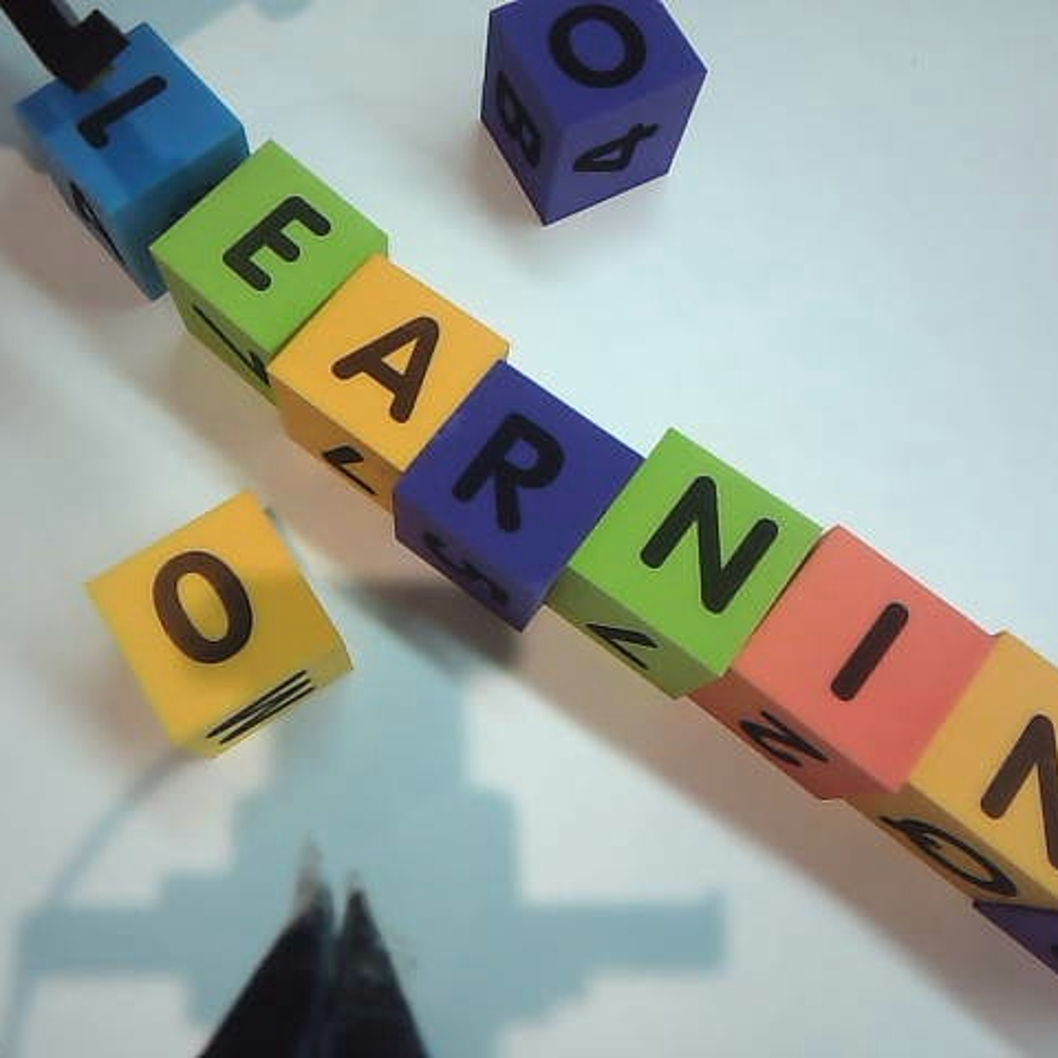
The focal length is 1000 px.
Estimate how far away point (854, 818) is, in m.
0.294
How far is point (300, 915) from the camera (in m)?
0.284
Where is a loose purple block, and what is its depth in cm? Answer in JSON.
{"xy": [591, 98], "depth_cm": 30.1}
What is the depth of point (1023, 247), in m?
0.347
